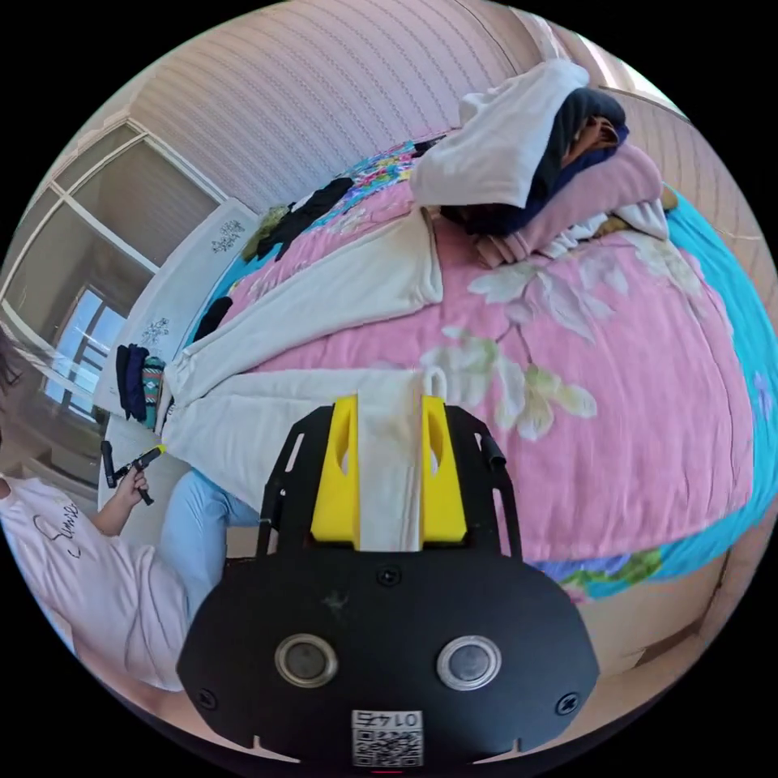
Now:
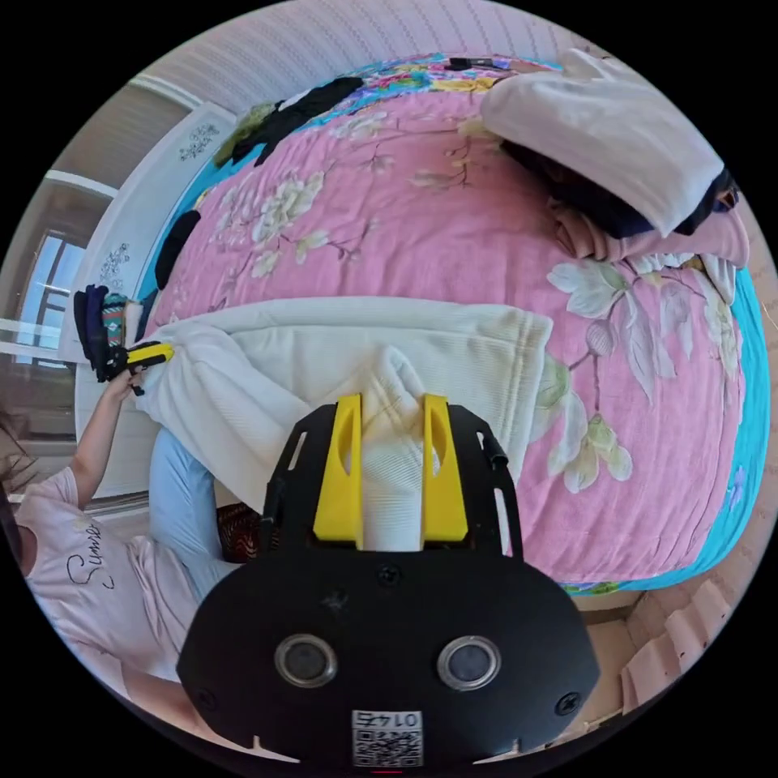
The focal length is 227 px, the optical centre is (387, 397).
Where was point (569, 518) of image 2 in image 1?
[539, 469]
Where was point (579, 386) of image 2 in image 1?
[509, 351]
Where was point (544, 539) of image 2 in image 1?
[521, 499]
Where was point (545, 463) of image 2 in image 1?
[493, 420]
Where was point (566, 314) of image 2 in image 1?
[485, 306]
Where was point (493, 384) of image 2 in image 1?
[432, 367]
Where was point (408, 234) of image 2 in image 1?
[374, 291]
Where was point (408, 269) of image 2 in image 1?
[373, 312]
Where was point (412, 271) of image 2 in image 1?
[375, 313]
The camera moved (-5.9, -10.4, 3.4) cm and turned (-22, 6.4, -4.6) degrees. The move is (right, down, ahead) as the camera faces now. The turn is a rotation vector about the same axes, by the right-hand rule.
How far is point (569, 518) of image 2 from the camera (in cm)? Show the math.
In image 1: (539, 469)
Lens distortion: too large to triangulate
Depth ≈ 14.5 cm
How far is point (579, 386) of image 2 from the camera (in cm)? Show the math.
In image 1: (509, 351)
Lens distortion: too large to triangulate
Depth ≈ 15.3 cm
